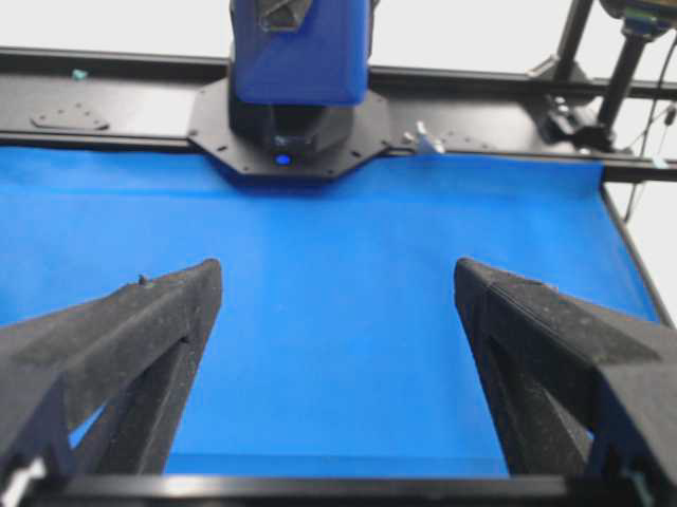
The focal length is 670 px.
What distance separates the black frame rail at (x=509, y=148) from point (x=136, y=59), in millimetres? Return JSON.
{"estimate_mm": 432}
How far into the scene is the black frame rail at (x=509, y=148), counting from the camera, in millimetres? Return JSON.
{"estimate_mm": 715}
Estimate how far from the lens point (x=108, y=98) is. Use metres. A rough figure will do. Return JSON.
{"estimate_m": 0.74}
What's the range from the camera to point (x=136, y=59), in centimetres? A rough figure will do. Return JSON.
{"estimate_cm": 78}
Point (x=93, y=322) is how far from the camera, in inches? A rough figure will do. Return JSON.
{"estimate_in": 4}
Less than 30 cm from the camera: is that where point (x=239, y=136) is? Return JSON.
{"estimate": false}
